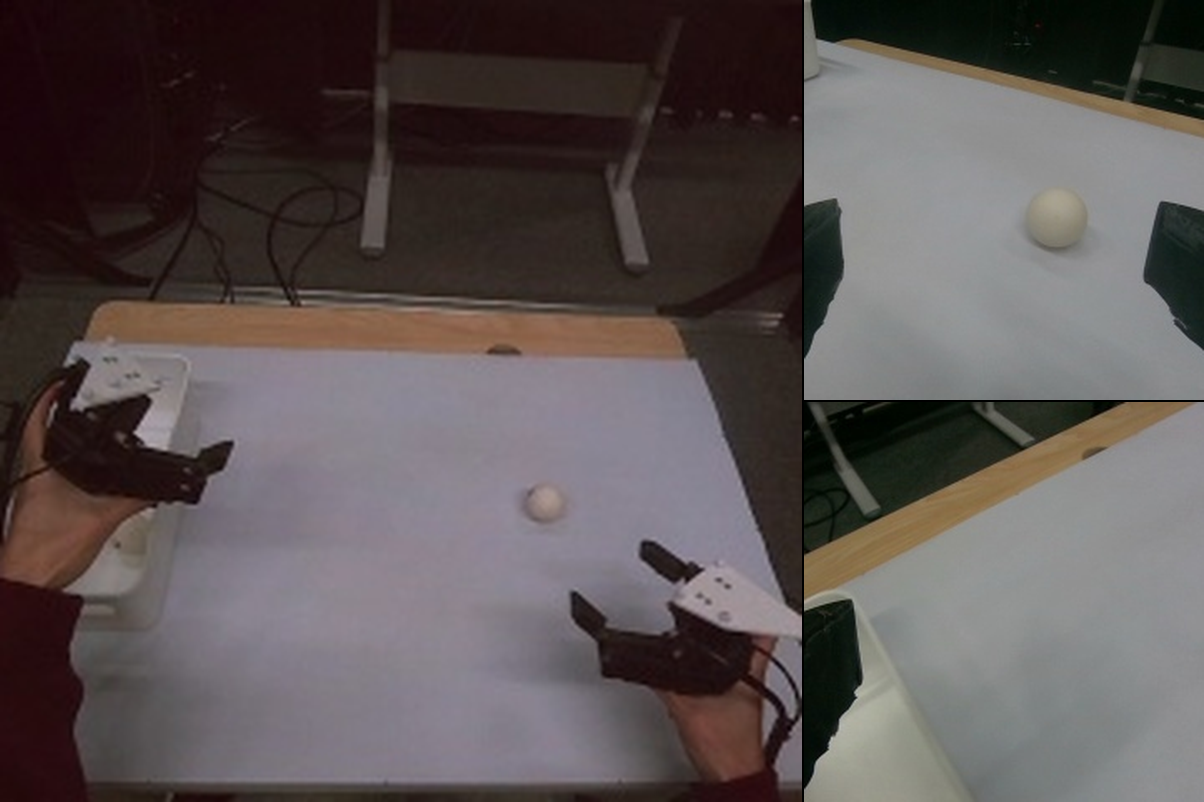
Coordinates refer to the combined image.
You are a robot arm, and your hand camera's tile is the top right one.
- how wide would u say the ball at x=1056, y=217 is
[A] 26 millimeters [B] 39 millimeters
- [B] 39 millimeters
